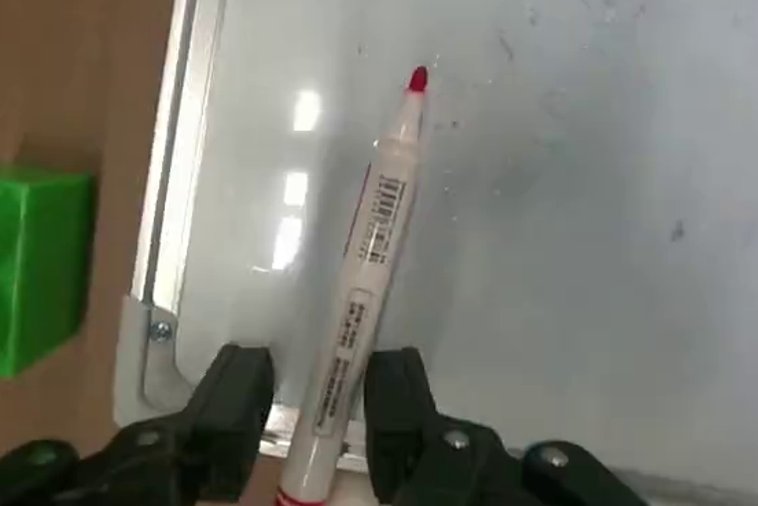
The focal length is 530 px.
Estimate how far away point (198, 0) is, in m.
0.16
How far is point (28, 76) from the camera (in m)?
0.19
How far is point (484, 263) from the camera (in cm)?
16.5
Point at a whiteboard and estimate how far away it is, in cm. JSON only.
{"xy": [569, 143], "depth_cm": 16.1}
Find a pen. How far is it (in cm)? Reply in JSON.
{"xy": [374, 215], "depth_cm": 15.6}
